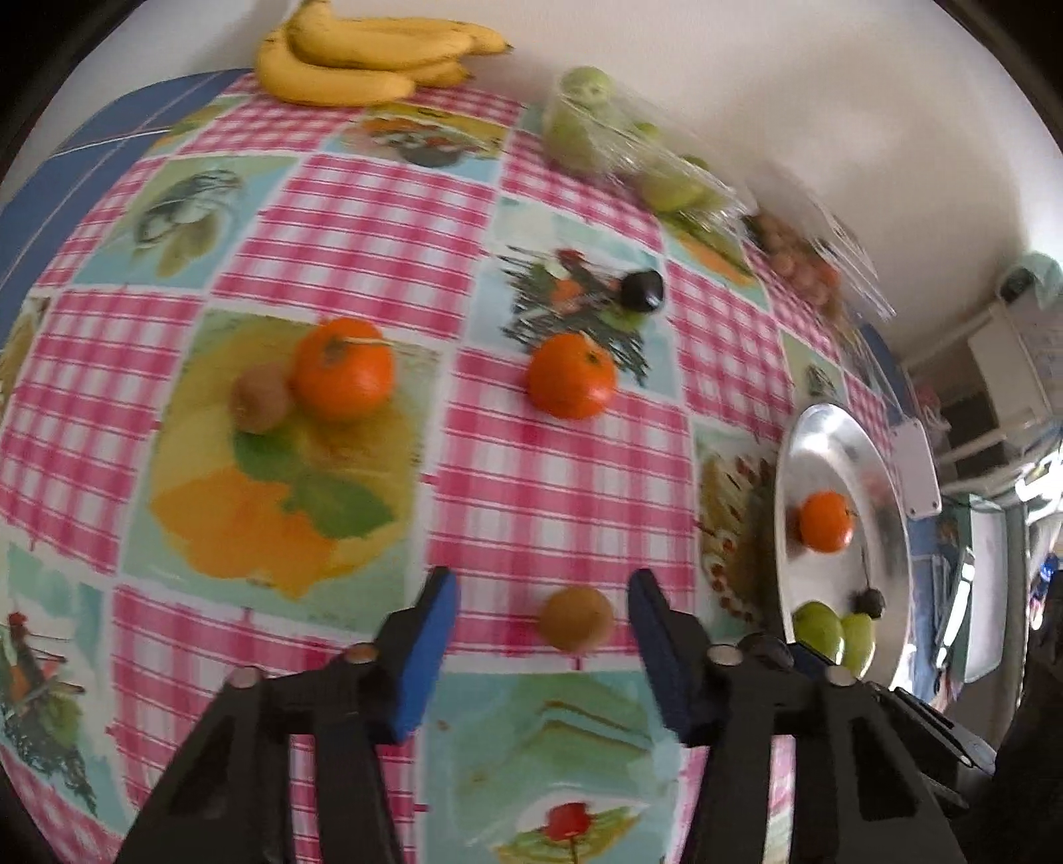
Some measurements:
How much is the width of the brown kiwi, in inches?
1.1 inches

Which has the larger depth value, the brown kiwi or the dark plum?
the dark plum

